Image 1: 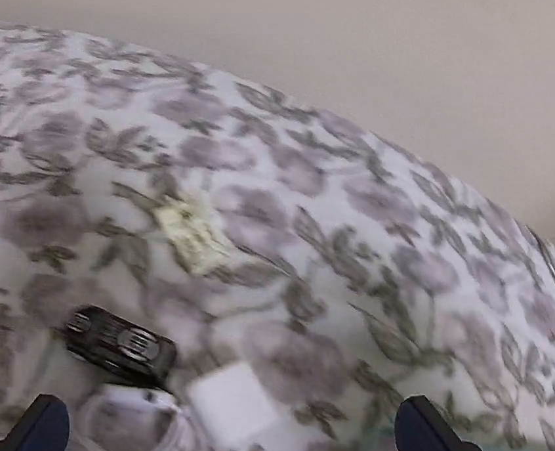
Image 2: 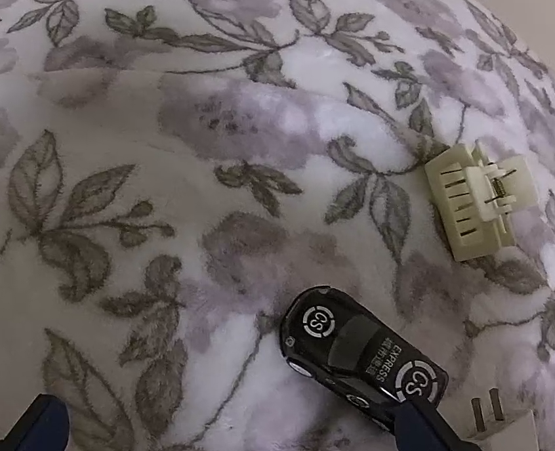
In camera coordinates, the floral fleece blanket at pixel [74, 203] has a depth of 0.15 m.
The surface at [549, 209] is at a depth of 0.22 m.
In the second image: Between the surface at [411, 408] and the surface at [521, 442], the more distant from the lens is the surface at [521, 442].
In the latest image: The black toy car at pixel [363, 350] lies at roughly 0.14 m from the camera.
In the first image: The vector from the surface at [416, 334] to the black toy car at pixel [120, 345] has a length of 0.22 m.
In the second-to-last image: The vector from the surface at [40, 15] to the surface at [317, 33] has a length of 0.41 m.
